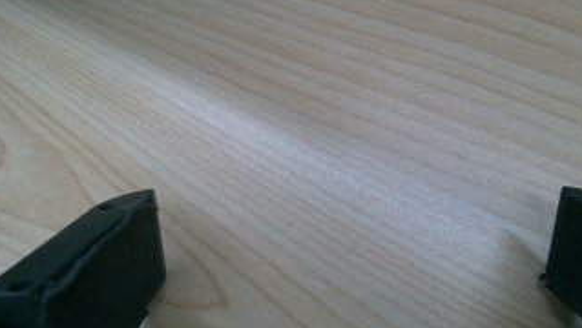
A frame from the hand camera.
**Which is farther out, pixel (x=19, y=117) or pixel (x=172, y=279)?**
My answer is pixel (x=19, y=117).

**please estimate depth for pixel (x=126, y=75)**
Roughly 123 millimetres from the viewpoint.

**Is pixel (x=106, y=90) nearer than 80 millimetres to the camera or not?**
no

**Tell me the distance from the viewpoint to pixel (x=20, y=214).**
Depth: 103 millimetres.

**Depth of pixel (x=64, y=206) from the viewer?**
Close to 103 millimetres.

**What's the camera depth reading for pixel (x=135, y=81)?**
About 122 millimetres.

